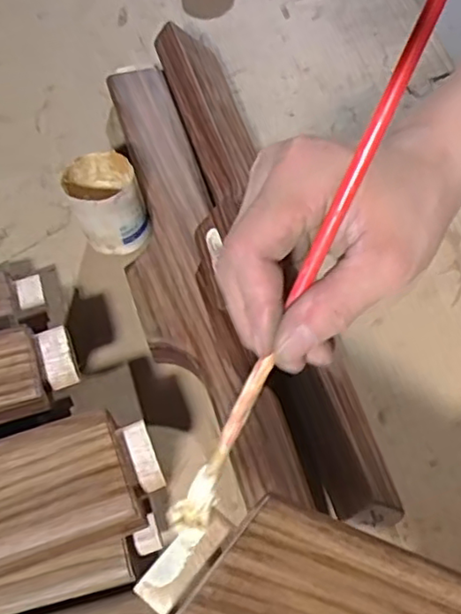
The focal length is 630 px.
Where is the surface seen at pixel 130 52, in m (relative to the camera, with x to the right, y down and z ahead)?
(-0.124, -0.322, 0.795)

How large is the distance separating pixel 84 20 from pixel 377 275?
74.9 centimetres

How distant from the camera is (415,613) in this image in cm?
28.3

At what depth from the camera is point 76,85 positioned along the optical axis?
0.764 meters

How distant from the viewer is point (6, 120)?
2.461 feet

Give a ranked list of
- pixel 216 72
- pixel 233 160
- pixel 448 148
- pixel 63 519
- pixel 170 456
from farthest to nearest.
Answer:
pixel 216 72 → pixel 233 160 → pixel 170 456 → pixel 63 519 → pixel 448 148

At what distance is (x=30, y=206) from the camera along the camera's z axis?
2.191ft

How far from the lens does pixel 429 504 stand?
45.1 centimetres

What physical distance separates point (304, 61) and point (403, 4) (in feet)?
0.593

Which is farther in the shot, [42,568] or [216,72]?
[216,72]

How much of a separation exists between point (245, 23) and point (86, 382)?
523 millimetres

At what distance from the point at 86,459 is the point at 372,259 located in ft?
0.848

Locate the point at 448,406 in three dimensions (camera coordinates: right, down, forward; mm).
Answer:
(174, 79, 486)

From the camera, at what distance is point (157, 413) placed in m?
0.515

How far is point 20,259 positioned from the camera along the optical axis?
0.627m

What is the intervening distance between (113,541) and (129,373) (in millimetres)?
150

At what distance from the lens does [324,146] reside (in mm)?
237

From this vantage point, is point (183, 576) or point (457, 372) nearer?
point (183, 576)

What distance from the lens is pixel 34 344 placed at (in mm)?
485

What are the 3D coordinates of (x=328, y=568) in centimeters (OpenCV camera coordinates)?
(4.5, 11.7, 28.4)

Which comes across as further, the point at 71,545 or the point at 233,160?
the point at 233,160

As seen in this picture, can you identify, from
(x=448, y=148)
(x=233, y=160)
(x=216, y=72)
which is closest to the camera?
(x=448, y=148)

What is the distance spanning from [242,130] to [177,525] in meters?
0.441
